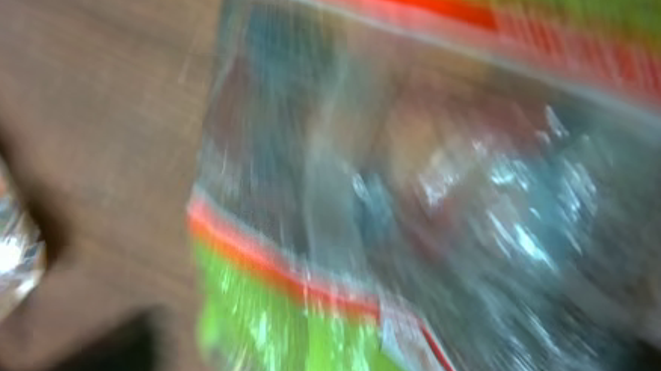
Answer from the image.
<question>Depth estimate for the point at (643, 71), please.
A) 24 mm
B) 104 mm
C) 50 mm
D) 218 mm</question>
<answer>B</answer>
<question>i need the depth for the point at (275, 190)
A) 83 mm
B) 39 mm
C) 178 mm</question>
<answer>C</answer>
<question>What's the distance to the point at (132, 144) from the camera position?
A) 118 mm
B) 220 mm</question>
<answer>B</answer>
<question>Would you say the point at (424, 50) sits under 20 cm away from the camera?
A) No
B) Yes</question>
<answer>B</answer>
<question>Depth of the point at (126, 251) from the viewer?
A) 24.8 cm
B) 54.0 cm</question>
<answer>A</answer>
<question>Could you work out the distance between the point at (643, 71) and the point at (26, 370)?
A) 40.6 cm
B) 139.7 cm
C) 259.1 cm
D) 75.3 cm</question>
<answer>A</answer>
